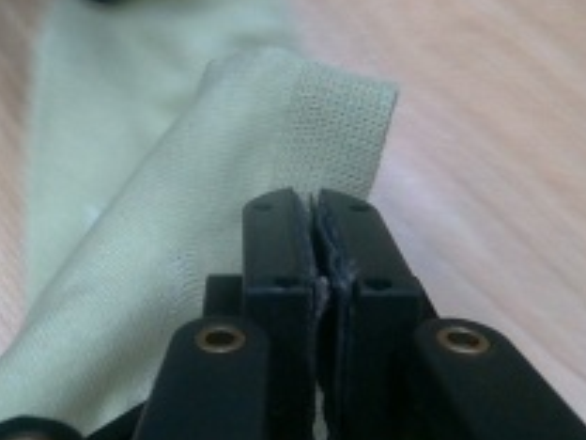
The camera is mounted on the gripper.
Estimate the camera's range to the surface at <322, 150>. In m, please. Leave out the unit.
0.111
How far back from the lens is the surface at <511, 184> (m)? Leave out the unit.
0.168
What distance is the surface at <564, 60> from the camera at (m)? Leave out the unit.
0.187
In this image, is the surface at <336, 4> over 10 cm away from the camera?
yes
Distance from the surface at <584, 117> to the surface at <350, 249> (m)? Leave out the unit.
0.124
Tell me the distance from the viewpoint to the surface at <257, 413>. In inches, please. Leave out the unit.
2.4
